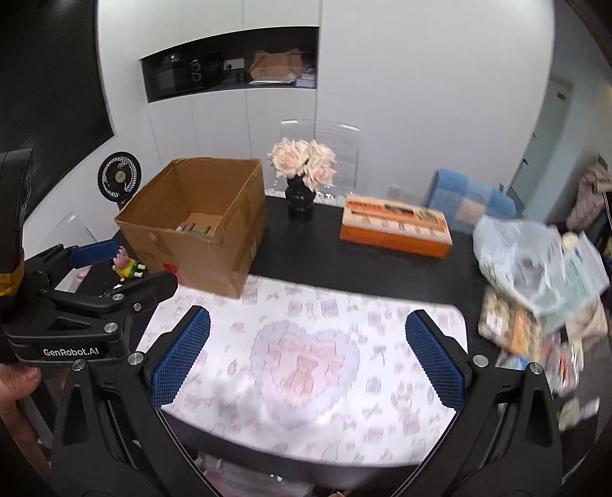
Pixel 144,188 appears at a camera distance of 19.4 inches.
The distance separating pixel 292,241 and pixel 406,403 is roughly 20.3 inches.
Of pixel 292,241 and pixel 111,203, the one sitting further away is pixel 111,203.
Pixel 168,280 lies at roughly 5.1 inches from the camera.
